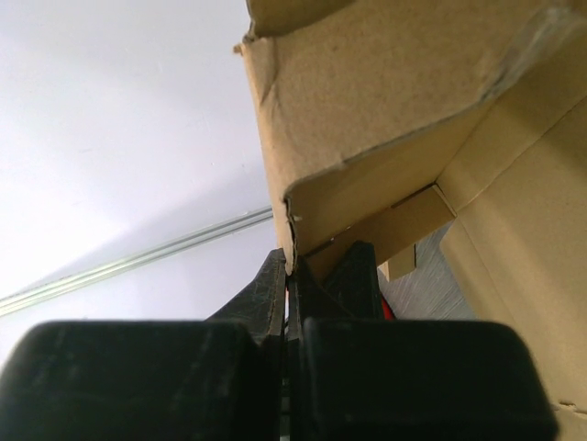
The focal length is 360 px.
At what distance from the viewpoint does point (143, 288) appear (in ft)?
3.066

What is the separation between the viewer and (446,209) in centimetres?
24.8

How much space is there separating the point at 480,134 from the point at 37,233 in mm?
872

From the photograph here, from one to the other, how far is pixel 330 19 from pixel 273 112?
34mm

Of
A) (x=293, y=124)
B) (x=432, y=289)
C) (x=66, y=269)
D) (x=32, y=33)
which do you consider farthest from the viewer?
(x=66, y=269)

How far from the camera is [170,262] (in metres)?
0.967

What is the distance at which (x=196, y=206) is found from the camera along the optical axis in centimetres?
88.1

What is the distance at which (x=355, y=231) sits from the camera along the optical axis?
0.785 feet

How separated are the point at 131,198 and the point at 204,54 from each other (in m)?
0.369

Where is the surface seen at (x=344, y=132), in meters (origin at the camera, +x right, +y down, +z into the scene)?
(0.014, -0.025, 0.104)

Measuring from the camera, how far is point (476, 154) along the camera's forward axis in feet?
0.674

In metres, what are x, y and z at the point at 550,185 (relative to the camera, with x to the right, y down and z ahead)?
(0.119, -0.016, 0.165)

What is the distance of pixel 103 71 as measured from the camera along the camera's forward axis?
536 millimetres

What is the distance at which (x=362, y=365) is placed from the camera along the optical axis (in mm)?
32

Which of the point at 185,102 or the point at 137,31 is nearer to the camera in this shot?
the point at 137,31

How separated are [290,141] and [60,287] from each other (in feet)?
3.394

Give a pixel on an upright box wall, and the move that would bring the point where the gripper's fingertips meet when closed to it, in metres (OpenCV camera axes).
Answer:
(385, 102), offset (0.029, -0.052, -0.045)

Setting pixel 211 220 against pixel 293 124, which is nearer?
pixel 293 124
